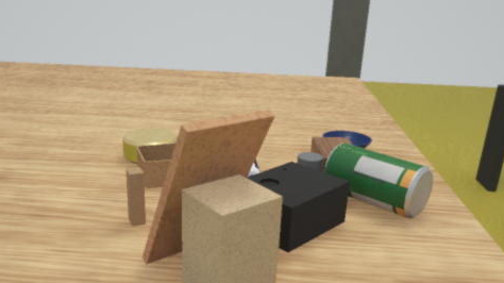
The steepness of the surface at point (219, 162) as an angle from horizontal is 64 deg.
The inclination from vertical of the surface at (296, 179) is 90 deg.
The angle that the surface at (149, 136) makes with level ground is 0 deg.
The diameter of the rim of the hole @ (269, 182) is 2 centimetres.
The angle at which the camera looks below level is 18 deg.
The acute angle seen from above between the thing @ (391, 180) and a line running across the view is 43 deg.
